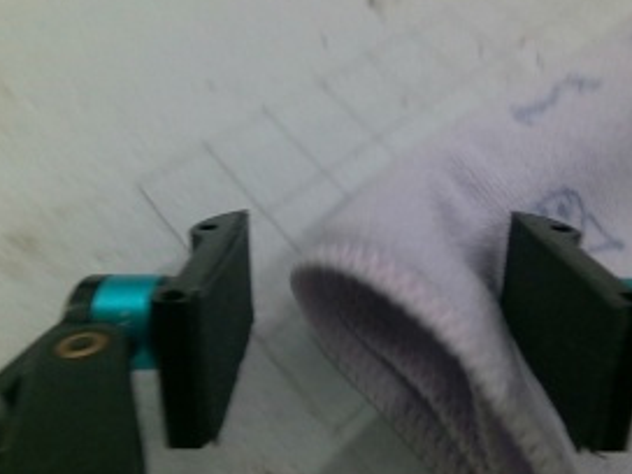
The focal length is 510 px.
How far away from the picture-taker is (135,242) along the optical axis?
4.46 inches

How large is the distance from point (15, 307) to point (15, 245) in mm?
14

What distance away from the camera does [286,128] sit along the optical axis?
0.13 metres

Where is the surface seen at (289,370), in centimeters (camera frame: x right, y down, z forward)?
(-0.5, 2.8, 10.5)

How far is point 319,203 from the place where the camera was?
125 millimetres

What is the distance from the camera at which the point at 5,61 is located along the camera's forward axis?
131 mm

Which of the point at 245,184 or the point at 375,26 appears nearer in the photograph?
the point at 245,184

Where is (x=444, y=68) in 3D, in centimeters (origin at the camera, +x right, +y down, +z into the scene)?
(4.0, -5.2, 15.3)

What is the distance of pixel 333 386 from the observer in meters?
0.10

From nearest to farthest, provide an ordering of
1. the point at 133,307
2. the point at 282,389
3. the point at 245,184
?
the point at 133,307 < the point at 282,389 < the point at 245,184

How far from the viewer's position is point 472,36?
0.16 metres

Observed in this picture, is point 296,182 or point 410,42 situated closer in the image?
point 296,182

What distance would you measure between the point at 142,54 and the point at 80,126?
0.03 metres

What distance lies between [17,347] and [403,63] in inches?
4.87

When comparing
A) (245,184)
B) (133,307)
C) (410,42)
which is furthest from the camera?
(410,42)

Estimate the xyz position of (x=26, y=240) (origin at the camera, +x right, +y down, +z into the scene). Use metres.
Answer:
(-0.062, 0.001, 0.110)

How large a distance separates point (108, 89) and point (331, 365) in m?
0.09

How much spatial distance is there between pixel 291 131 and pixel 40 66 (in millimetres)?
67

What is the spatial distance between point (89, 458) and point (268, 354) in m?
0.06

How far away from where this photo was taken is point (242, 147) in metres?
0.13

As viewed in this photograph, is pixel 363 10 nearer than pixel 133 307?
No

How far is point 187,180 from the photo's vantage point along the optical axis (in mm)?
122

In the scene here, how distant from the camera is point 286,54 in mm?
146
